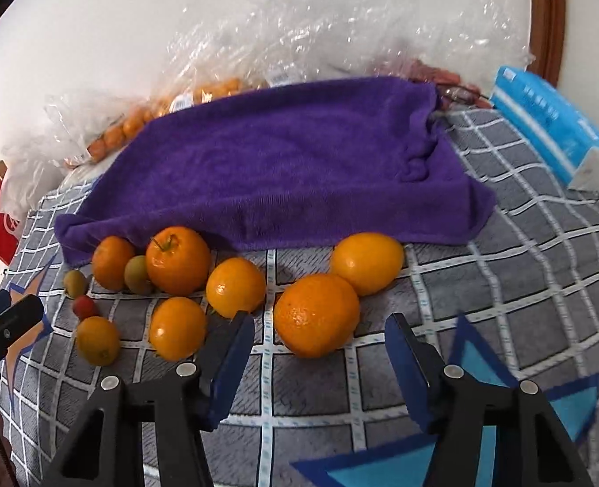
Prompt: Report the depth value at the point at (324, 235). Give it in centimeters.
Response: 15.9 cm.

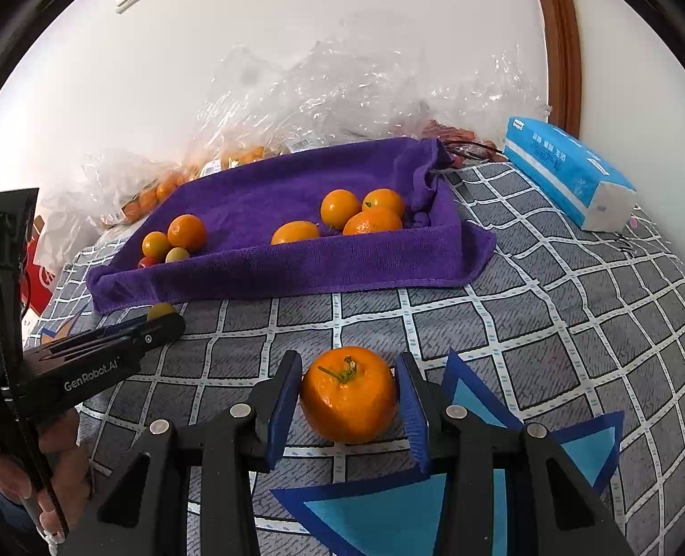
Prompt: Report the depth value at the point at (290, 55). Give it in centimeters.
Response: 34.4 cm.

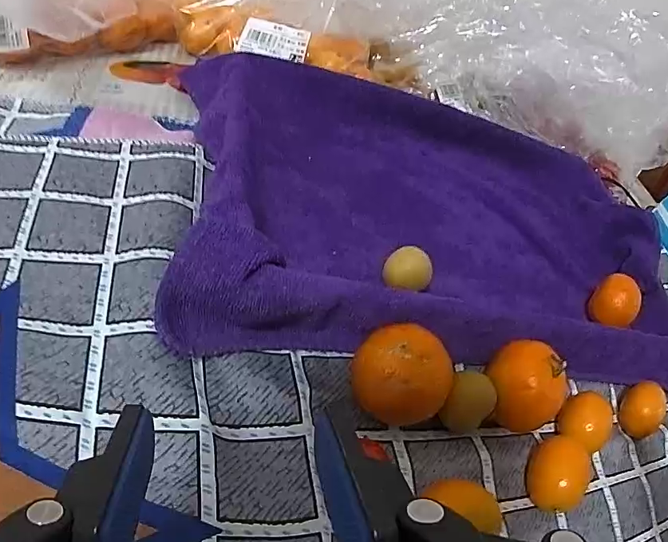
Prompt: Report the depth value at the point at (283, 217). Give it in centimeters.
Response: 24.8 cm.

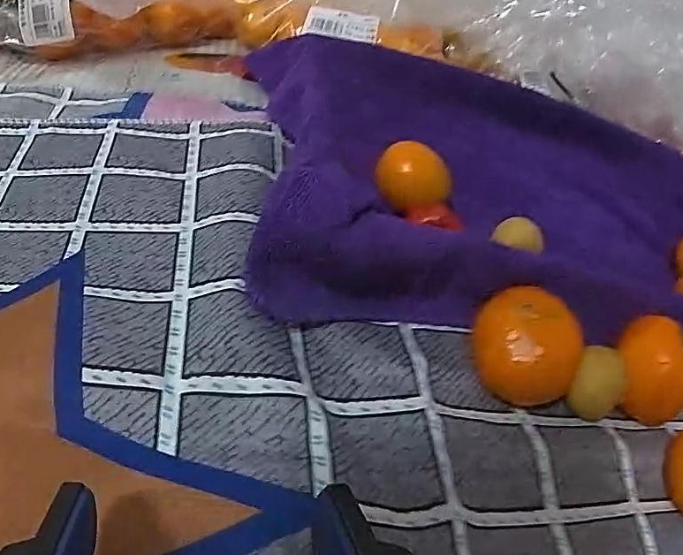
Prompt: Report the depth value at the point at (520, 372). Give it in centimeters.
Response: 17.1 cm.

